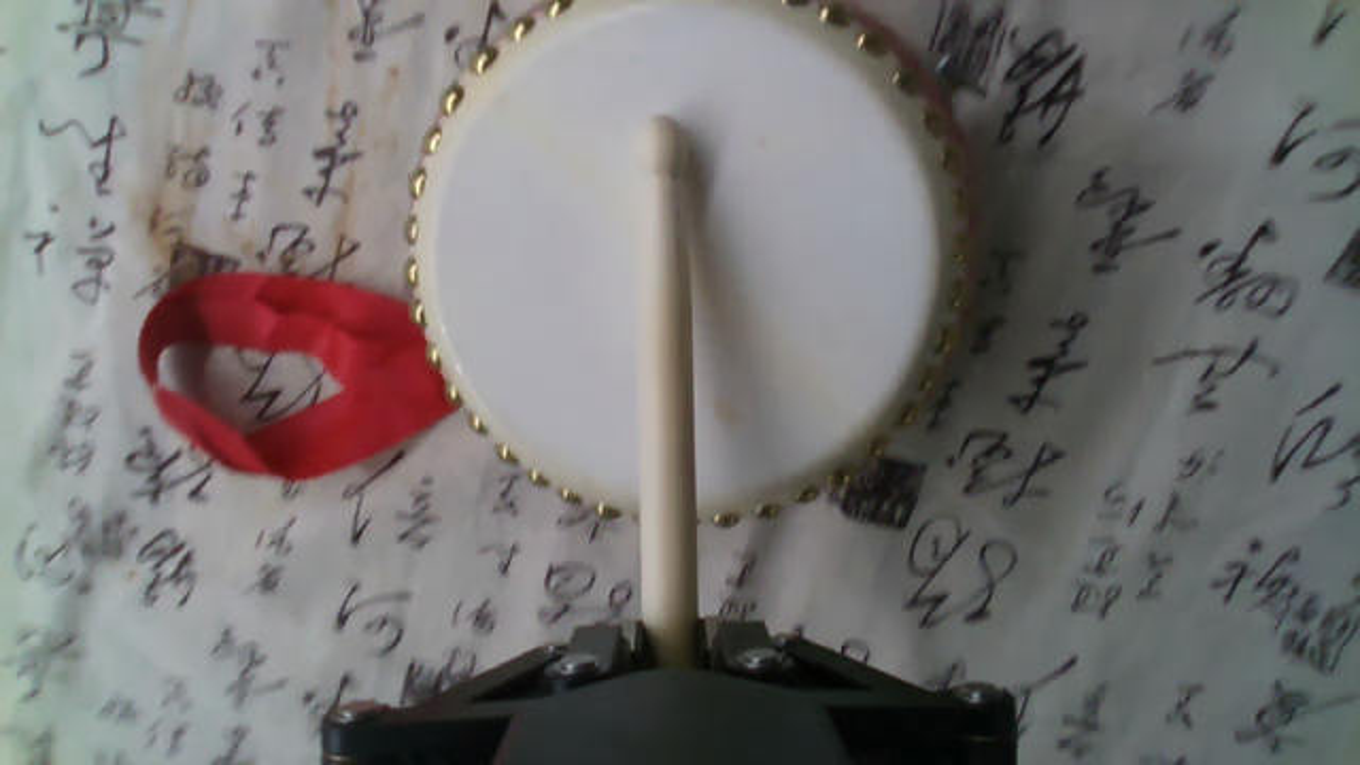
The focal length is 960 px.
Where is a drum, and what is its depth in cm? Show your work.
Location: (834, 200)
Edges: (406, 263), (967, 263)
Apparent size = 967 - 406 = 561 px
Physical size ≈ 16.2 cm
Depth = focal length * physical size / apparent size = 960 * 16.2 / 561 = 27.7 cm
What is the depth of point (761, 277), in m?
0.267
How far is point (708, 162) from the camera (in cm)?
26.2
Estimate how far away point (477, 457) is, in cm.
41.5
